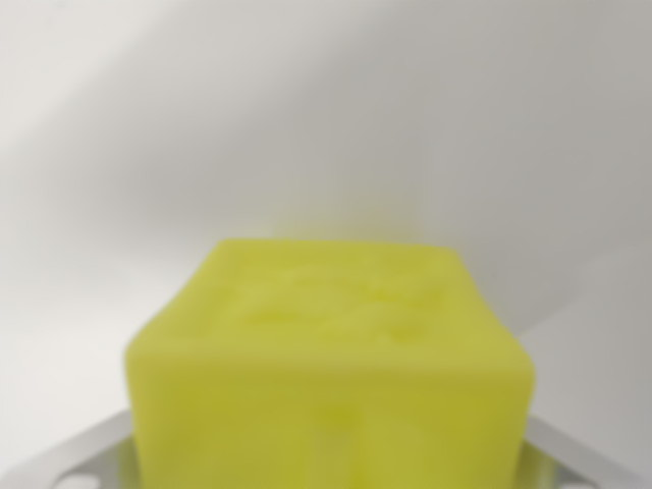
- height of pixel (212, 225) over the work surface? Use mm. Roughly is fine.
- 0 millimetres
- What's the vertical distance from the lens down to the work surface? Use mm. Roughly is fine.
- 130 millimetres
